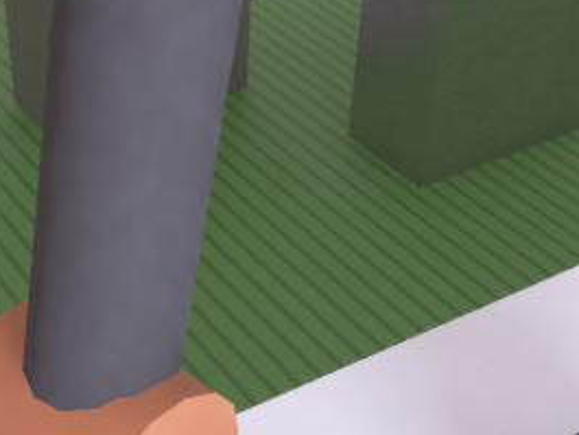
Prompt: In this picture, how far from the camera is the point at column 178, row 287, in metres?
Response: 0.56 m

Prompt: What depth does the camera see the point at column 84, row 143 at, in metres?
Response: 0.51 m

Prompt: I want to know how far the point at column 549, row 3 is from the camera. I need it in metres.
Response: 2.71 m

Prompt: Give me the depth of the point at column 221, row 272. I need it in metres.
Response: 2.48 m

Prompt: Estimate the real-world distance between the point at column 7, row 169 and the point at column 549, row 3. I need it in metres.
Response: 1.30 m

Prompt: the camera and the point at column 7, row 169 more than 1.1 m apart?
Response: yes

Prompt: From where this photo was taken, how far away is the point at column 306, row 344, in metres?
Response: 2.30 m

